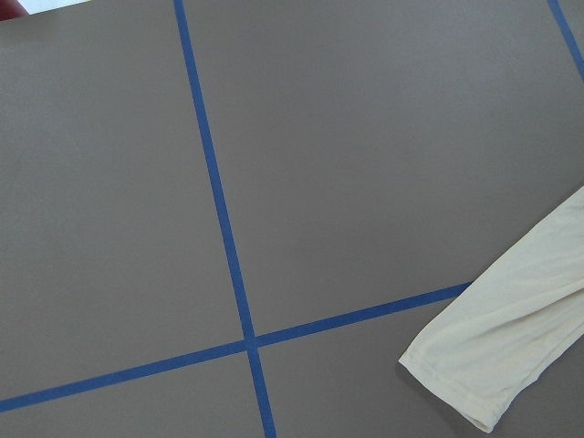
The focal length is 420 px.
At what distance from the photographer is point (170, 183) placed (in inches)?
16.63

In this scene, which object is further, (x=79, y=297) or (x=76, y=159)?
(x=76, y=159)

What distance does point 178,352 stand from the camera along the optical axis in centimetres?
38.9

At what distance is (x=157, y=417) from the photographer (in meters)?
0.378

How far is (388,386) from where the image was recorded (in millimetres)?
382

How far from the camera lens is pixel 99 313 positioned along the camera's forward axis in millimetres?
397

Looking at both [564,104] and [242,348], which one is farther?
[564,104]

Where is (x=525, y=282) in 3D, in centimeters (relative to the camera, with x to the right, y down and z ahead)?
(21.7, 5.7, 39.5)

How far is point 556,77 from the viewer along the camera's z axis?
0.442 metres

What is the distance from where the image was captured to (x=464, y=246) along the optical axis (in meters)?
0.407

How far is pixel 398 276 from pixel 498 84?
229 millimetres

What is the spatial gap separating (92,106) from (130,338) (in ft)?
0.787

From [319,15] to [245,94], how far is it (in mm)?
122

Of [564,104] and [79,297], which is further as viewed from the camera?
[564,104]

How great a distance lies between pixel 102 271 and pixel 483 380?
364 millimetres

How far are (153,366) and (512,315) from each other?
33.0cm

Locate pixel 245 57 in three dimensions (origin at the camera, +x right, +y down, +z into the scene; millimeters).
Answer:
(-50, -175, 451)

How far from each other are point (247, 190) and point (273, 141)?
5.7 cm

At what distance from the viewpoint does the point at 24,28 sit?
0.461m

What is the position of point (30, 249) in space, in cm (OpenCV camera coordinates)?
(-25.4, 2.7, 41.0)

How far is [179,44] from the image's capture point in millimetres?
455
